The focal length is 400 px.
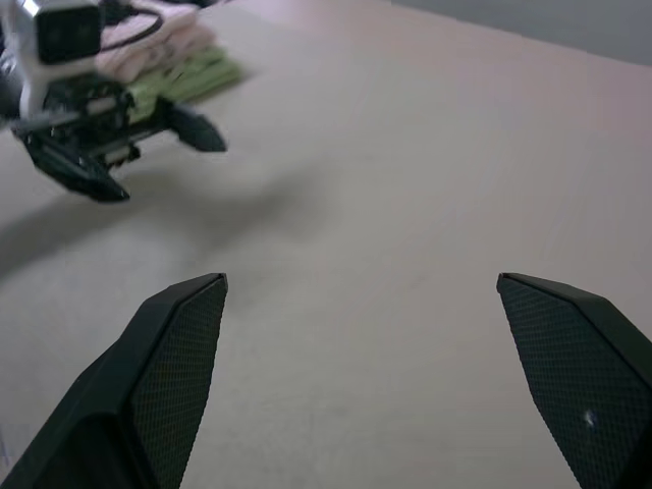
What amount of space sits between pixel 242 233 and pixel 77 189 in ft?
0.383

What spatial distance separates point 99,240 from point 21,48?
5.74 inches

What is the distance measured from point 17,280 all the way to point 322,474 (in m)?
0.274

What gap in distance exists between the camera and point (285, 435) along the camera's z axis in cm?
21.9

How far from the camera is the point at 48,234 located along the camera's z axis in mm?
340

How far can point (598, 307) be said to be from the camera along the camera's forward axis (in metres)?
0.073

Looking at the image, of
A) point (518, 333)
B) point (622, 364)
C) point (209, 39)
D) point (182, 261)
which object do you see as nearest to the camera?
point (622, 364)

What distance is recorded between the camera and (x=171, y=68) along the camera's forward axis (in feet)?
1.537

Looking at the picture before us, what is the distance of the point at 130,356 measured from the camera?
0.206 feet

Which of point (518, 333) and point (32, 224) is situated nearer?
point (518, 333)

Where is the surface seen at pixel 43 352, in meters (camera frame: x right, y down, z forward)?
(-0.187, 0.073, 0.266)

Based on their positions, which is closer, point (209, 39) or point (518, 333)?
point (518, 333)

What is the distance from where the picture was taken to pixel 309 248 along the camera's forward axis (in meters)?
0.304

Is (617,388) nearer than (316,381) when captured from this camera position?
Yes

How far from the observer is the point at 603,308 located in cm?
7.3

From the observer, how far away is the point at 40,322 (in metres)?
0.281

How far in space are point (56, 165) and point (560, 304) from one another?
0.959ft

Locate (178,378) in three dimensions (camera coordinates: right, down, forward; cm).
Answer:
(-2.5, 2.4, 7.0)

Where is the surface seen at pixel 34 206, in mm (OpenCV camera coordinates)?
(-264, -35, 364)

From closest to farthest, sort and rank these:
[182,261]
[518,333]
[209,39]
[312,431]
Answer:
1. [518,333]
2. [312,431]
3. [182,261]
4. [209,39]

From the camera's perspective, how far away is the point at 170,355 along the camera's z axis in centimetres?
6.8

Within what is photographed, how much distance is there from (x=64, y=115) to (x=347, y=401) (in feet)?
0.841
